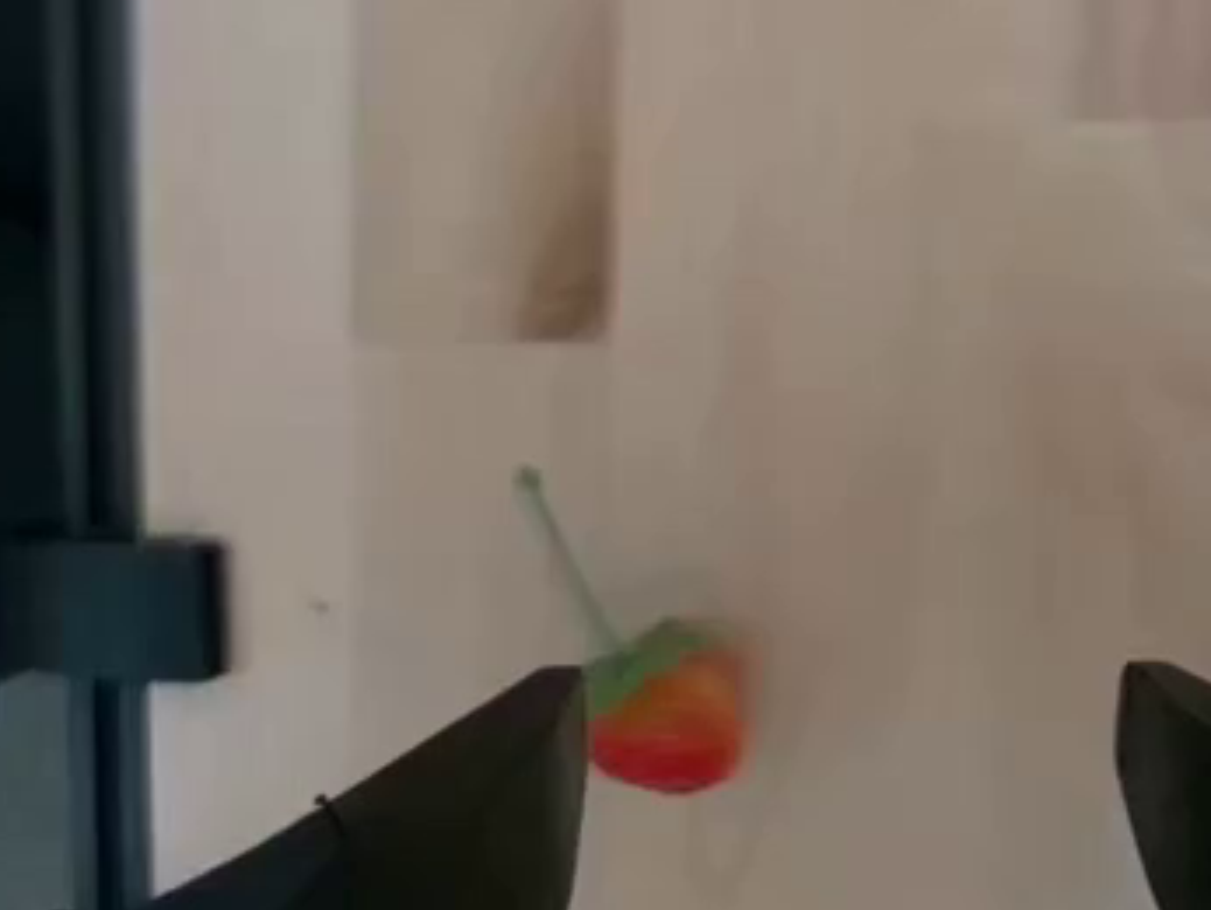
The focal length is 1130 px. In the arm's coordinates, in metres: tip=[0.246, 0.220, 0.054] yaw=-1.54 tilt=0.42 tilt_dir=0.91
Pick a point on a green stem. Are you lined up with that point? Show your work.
Green stem: at (565, 554)
Where the gripper would land: (940, 606)
Gap right in the picture ≈ -0.060 m
Gap up in the picture ≈ 0.005 m
Picture right, in the arm's axes = (cos(yaw), sin(yaw)) = (cos(-1.54), sin(-1.54)) = (0.031, -1.000)
Picture up, in the arm's axes = (-sin(yaw), cos(yaw)) = (1.000, 0.031)
Move = gap right * picture right + gap up * picture up = -0.060 * (0.031, -1.000) + 0.005 * (1.000, 0.031) = (0.003, 0.060) m
Goal = tip + move = (0.246, 0.220) + (0.003, 0.060) = (0.249, 0.280) m
Length of the move = sqrt(0.003^2 + 0.060^2) = 0.060 m
Lined up (within 0.02 m)? 0.060 >= 0.02, so no
